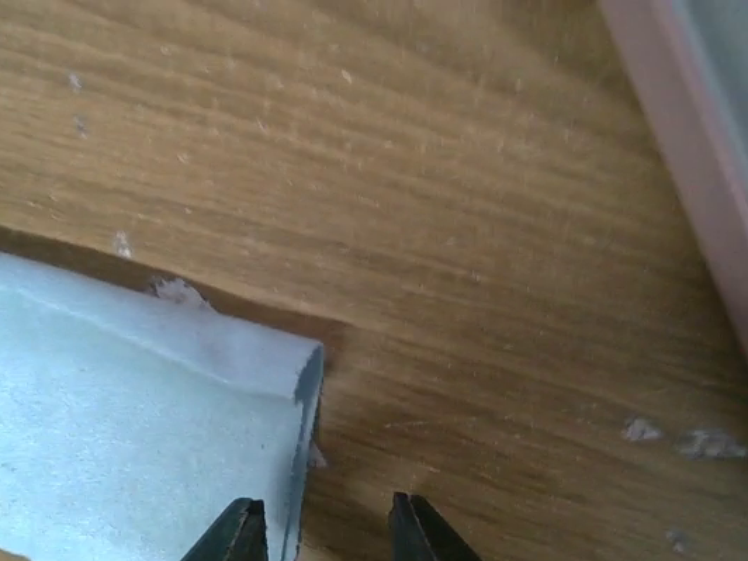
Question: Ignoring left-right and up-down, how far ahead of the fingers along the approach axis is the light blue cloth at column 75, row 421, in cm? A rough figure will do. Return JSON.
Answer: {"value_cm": 2}

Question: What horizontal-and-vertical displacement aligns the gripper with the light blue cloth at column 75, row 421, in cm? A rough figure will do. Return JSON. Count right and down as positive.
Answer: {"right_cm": -5, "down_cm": -1}

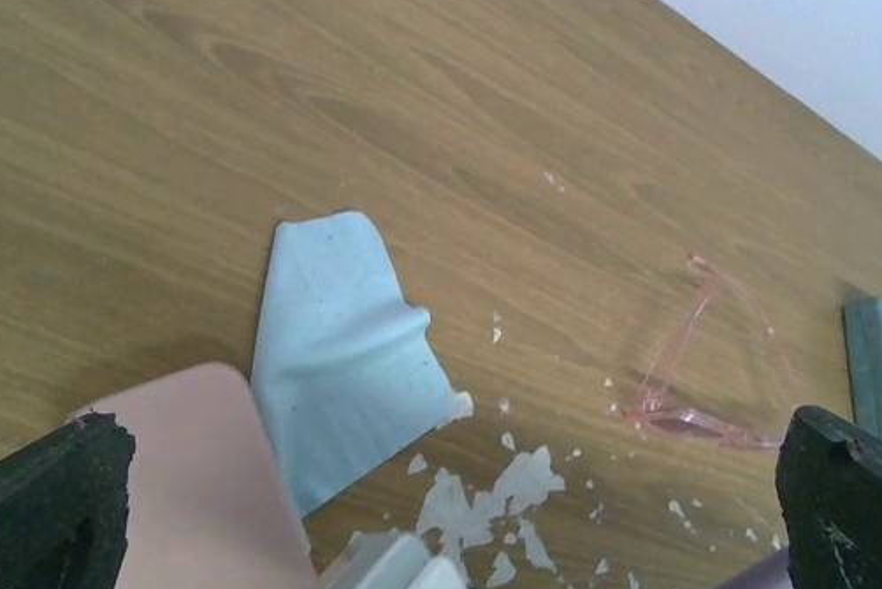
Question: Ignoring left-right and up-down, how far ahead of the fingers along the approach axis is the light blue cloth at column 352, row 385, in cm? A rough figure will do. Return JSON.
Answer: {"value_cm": 19}

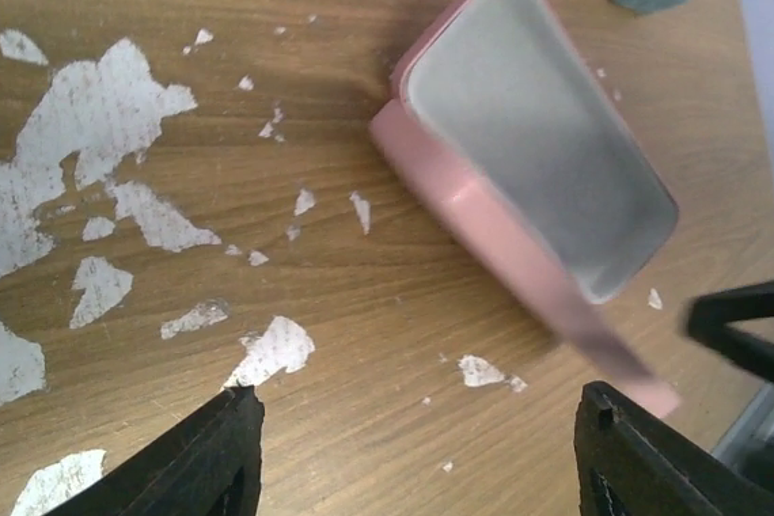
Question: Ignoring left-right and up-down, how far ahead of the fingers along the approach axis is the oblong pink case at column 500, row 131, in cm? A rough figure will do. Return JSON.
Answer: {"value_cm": 17}

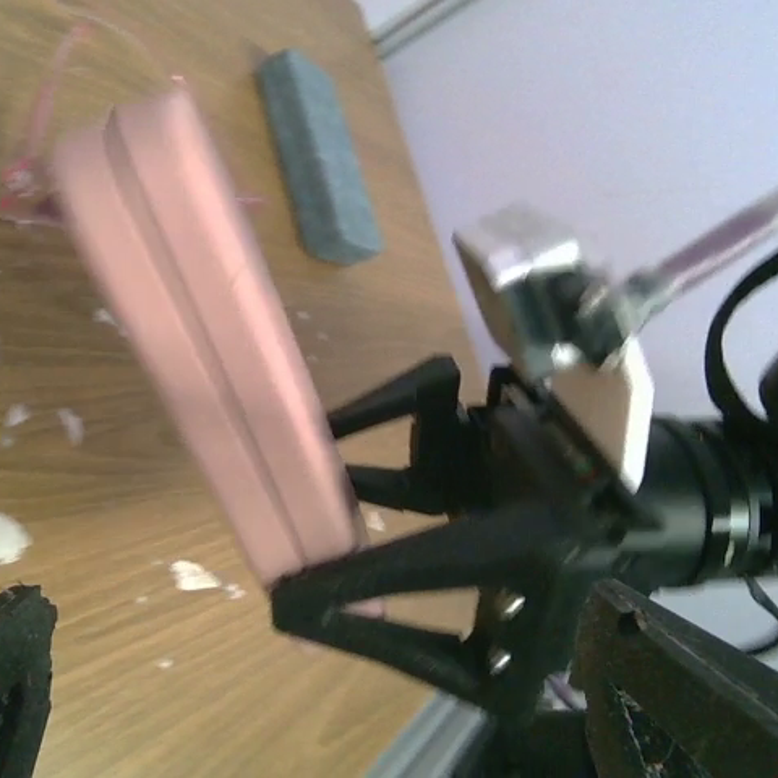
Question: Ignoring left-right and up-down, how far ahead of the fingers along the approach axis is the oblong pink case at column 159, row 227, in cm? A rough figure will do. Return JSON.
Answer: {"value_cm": 6}

